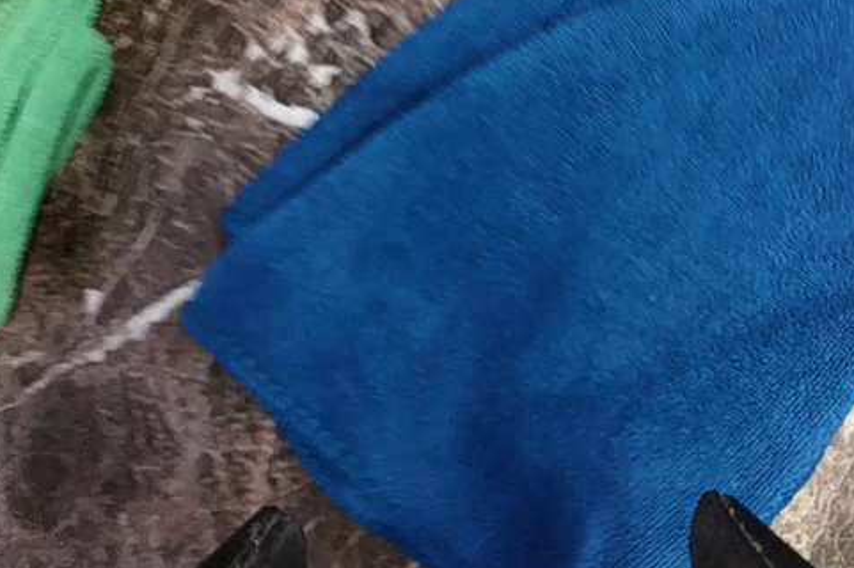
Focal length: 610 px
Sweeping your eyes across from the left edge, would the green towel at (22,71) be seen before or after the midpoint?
before
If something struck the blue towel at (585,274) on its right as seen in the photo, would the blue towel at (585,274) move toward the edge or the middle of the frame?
the middle
